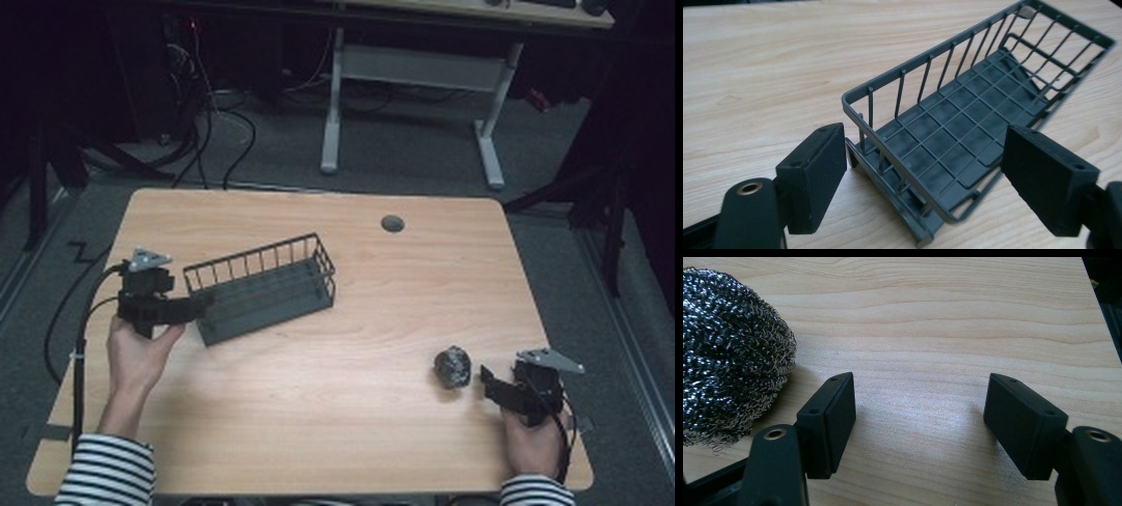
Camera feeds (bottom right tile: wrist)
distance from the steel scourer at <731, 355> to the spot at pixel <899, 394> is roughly 7 centimeters
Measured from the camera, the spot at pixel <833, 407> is 7 centimeters away.
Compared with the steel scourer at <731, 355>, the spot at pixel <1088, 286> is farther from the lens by 8 centimeters.
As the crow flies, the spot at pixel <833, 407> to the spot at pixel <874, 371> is 5 centimeters.
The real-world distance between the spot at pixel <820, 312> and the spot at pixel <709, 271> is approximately 6 centimeters.
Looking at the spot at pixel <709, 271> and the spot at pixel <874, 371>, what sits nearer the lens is the spot at pixel <709, 271>.
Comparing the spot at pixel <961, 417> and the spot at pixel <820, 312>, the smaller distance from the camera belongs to the spot at pixel <961, 417>.
